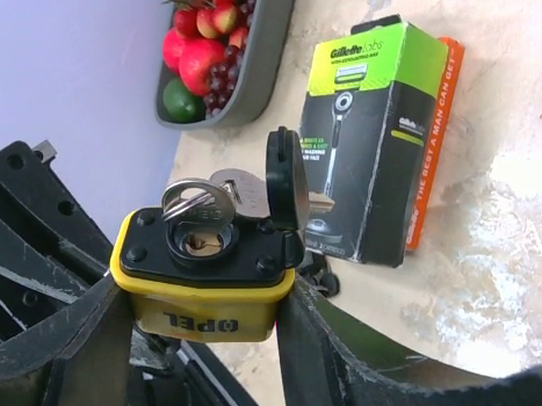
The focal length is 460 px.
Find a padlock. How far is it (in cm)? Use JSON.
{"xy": [207, 270], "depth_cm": 12.2}
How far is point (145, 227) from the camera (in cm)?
13.0
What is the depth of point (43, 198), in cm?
20.3
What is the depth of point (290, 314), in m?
0.116
